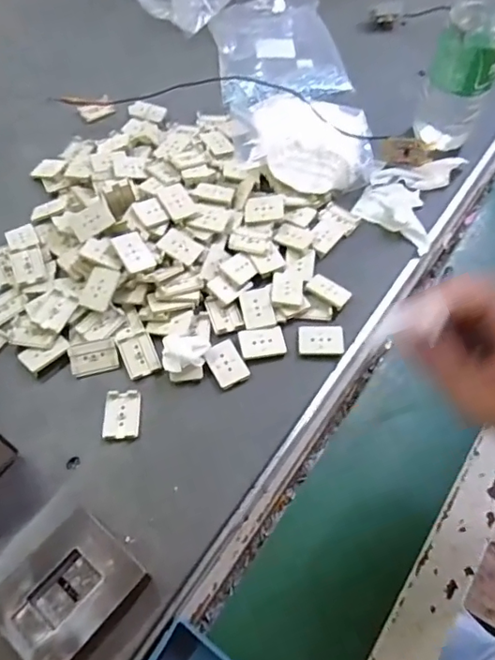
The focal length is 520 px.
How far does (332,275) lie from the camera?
49.6cm

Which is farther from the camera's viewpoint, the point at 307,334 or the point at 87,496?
the point at 307,334

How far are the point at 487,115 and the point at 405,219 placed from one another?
226 millimetres

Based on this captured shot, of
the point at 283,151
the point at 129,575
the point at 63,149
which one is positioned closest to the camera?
the point at 129,575

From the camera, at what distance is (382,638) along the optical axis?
36.4cm

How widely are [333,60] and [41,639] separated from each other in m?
0.673

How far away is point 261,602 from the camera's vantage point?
0.468 meters

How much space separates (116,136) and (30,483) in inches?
14.56

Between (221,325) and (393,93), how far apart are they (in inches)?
19.64

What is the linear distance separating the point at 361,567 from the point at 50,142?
54.6 cm

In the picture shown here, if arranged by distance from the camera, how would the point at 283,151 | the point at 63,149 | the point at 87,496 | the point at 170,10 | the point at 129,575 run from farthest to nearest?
the point at 170,10
the point at 63,149
the point at 283,151
the point at 87,496
the point at 129,575

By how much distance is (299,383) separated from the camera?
17.15 inches

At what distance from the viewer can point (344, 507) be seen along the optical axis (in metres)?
0.487

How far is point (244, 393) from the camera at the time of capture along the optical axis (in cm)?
42.9

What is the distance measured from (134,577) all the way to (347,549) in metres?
0.224

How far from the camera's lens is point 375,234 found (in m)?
0.523

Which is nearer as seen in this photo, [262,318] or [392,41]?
[262,318]

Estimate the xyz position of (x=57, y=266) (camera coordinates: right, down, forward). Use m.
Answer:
(-0.174, -0.058, 0.481)

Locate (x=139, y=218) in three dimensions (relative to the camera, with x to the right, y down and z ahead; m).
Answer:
(-0.098, -0.101, 0.477)

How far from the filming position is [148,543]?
1.191 ft

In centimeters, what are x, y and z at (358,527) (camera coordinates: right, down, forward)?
(10.2, 18.2, 48.2)

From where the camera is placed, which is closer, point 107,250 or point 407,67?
point 107,250

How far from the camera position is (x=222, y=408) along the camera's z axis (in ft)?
1.383
